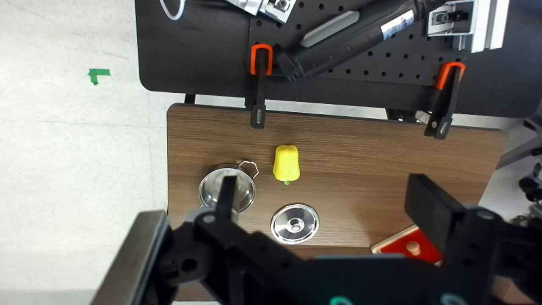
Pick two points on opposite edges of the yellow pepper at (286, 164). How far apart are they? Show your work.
Real span: about 4.6 cm
Edge pixels: (273, 164), (299, 164)
Apparent span = 299 - 273 = 26 px
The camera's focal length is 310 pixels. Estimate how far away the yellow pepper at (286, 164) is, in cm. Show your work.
Depth = focal length * real span / apparent span = 310 * 4.6 / 26 = 54.8 cm
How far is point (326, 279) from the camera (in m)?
0.08
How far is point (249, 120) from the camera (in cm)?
54.7
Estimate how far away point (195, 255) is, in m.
0.11
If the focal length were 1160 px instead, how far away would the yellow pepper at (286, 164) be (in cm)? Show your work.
Depth = focal length * real span / apparent span = 1160 * 4.6 / 26 = 205.2 cm
